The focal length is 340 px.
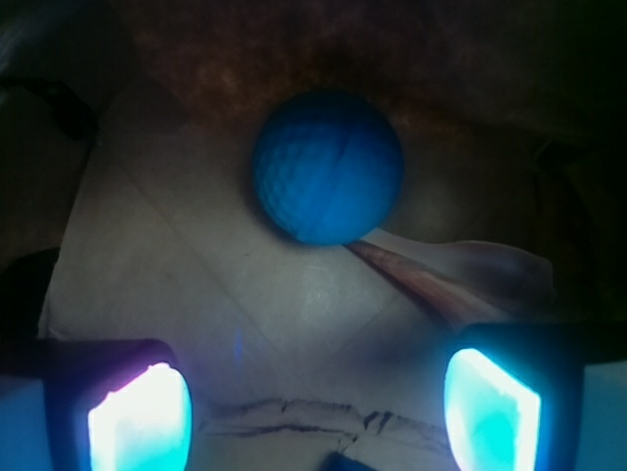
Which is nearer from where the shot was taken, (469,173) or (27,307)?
(27,307)

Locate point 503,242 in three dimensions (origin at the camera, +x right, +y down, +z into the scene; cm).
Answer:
(6.3, 0.2, 11.1)

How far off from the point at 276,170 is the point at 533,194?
89 millimetres

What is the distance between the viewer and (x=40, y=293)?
9.2 cm

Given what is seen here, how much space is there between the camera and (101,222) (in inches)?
3.94

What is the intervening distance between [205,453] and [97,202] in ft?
0.274

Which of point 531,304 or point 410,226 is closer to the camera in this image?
point 531,304

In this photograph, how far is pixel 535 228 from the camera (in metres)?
0.112

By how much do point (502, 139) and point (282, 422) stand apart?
4.41 inches

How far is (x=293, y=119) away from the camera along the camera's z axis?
0.083m

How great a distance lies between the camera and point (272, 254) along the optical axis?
0.105m

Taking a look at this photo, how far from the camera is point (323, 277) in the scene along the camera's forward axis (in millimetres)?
105

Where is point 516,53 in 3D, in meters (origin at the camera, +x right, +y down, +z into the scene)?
(0.051, -0.045, 0.082)

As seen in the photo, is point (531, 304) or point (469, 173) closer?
point (531, 304)

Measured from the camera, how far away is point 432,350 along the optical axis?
104 millimetres

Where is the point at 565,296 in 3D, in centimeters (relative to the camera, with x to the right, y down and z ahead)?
(7.8, 1.9, 10.2)

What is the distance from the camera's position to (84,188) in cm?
10.1

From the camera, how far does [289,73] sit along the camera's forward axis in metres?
0.098

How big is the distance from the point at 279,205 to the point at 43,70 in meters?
0.071

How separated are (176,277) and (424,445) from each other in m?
0.092

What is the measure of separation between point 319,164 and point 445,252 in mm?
47
